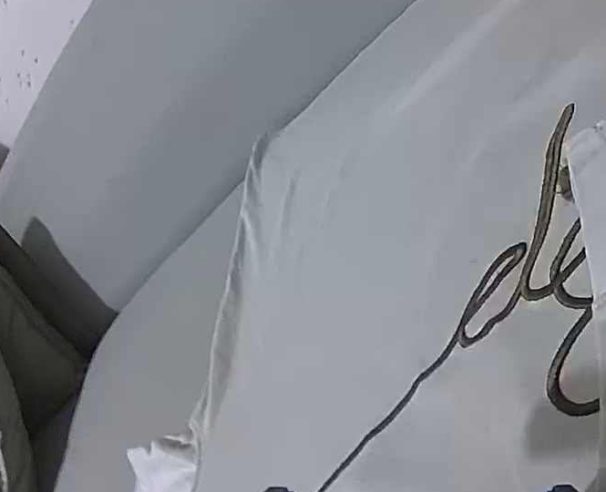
Relative to the camera, pixel (328, 203) sits at a depth of 441 mm.
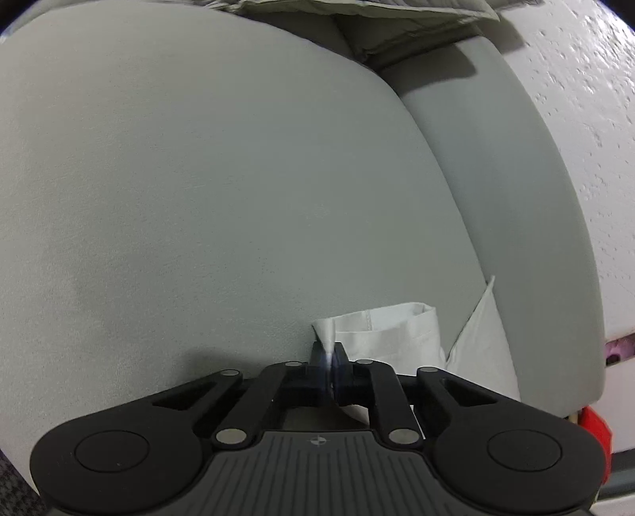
Relative to the camera, pixel (501, 243) sits at a depth of 452 mm.
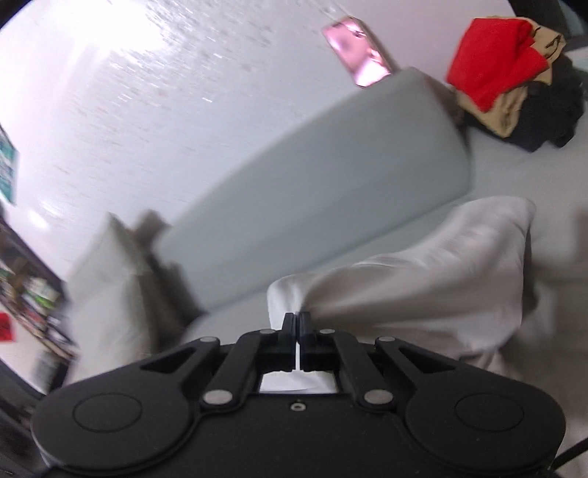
Relative to the camera, pixel (94, 156) sits at a depth of 684 mm.
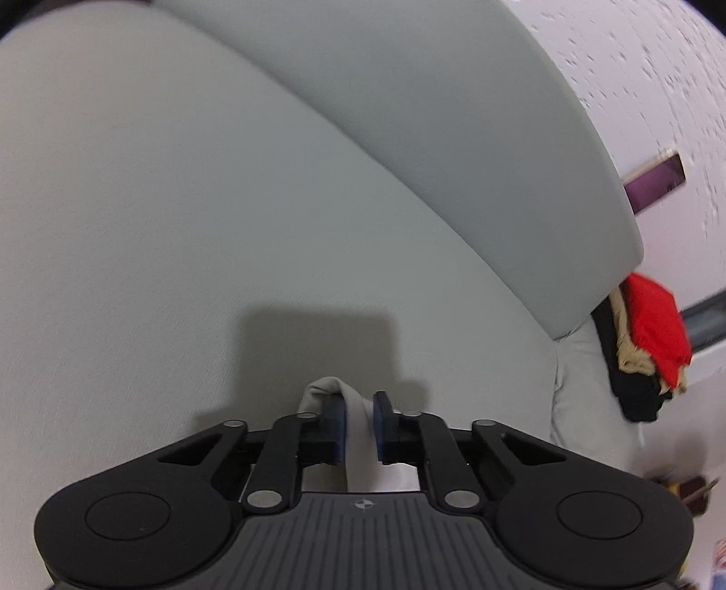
Relative to the camera, pixel (385, 347) sits at a depth of 227 mm.
